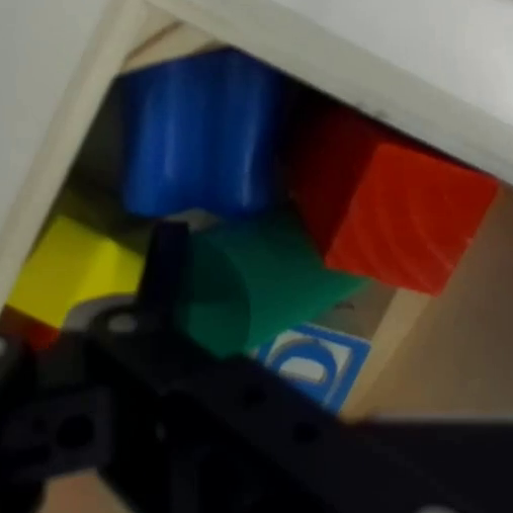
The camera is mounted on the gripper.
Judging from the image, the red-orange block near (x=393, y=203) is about 3.9 cm long.
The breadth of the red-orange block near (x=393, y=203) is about 2.7 cm.
